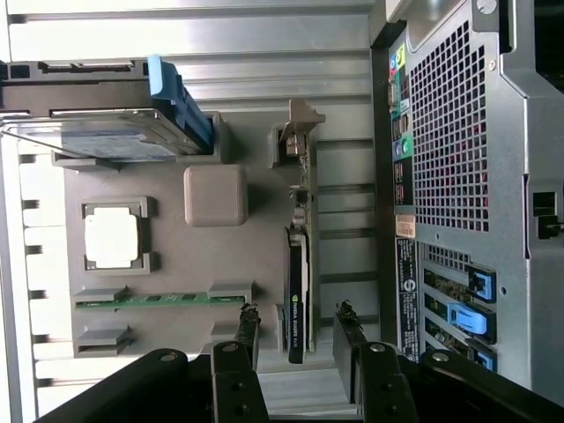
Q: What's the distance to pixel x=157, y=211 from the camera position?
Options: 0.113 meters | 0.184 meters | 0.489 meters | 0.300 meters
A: 0.300 meters
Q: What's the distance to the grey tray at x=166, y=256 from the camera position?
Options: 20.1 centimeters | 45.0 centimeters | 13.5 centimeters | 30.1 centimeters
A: 30.1 centimeters
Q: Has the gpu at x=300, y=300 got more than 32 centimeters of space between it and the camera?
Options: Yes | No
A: No
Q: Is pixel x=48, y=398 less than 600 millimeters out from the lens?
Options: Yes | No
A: Yes
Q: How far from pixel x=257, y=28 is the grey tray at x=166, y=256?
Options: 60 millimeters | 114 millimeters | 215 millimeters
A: 215 millimeters
